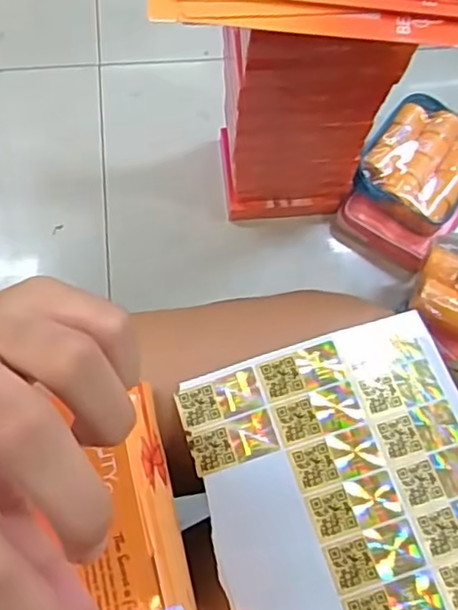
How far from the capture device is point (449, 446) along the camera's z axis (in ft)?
0.980

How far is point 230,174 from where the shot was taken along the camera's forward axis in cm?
67.5

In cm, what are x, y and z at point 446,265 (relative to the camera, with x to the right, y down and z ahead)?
(22.7, -4.2, 68.0)

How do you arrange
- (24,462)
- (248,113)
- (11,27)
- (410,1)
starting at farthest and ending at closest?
(11,27), (248,113), (410,1), (24,462)

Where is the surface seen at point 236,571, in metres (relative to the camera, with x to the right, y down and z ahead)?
(0.003, 0.114, 0.281)

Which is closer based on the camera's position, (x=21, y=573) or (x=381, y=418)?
(x=21, y=573)

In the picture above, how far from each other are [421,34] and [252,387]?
23.8cm

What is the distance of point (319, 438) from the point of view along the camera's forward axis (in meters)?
0.296

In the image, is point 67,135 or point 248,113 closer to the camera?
point 248,113

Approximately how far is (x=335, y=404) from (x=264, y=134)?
0.356 metres

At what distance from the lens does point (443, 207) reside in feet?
2.436

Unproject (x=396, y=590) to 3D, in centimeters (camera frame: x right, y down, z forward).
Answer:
(6.9, 11.8, 27.6)

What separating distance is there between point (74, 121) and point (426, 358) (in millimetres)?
650

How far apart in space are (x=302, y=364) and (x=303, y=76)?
0.301 metres

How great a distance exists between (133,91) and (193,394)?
62.3cm

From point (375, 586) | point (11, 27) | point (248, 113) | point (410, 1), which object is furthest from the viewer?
point (11, 27)

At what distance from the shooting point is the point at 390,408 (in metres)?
0.302

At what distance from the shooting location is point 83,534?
147mm

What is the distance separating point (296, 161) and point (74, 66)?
1.166 feet

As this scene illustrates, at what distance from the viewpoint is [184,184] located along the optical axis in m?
0.790

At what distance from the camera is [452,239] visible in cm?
70.2

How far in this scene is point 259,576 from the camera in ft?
0.919

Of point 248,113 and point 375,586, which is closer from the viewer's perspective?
point 375,586
